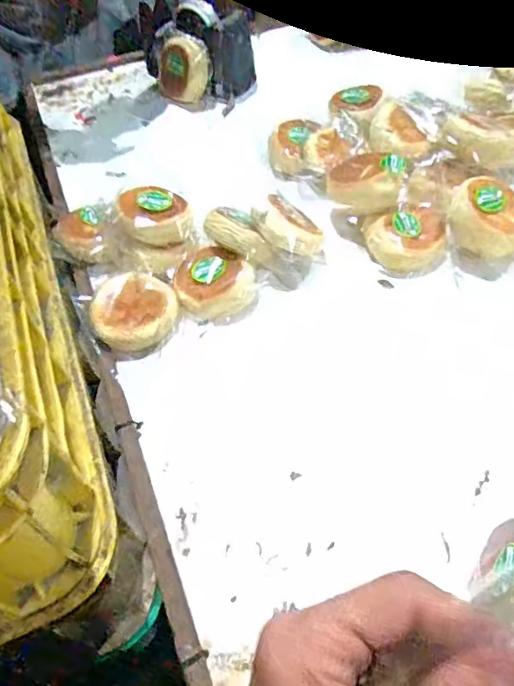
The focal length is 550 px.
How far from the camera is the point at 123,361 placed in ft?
1.86

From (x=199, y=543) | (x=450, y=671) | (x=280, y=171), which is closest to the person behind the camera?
(x=450, y=671)

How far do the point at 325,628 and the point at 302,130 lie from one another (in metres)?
0.67

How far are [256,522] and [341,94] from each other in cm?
60.0

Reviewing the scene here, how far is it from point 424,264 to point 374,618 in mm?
511

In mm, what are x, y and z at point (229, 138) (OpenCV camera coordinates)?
(-39, -294, 790)

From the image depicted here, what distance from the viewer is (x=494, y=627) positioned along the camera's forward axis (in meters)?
0.17

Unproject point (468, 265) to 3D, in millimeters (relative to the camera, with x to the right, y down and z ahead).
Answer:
(235, -86, 610)

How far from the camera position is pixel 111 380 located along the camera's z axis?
56.3 centimetres

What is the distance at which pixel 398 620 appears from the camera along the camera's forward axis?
0.17 metres

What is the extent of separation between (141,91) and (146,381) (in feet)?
1.90

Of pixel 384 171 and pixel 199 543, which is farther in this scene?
pixel 384 171

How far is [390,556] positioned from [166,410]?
248mm

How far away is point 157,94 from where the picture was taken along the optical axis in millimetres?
895

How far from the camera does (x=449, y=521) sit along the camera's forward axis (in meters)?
0.46

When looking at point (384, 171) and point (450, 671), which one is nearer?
point (450, 671)

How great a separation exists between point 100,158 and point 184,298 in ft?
1.08

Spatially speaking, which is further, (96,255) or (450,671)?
(96,255)

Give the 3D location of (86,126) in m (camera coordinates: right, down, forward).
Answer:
(-0.268, -0.340, 0.861)

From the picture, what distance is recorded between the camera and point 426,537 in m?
0.46

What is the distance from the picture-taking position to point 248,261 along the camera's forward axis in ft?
1.98

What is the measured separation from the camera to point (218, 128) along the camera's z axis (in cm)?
81.8

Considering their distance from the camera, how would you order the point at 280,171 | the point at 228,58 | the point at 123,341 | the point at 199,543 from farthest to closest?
the point at 228,58
the point at 280,171
the point at 123,341
the point at 199,543
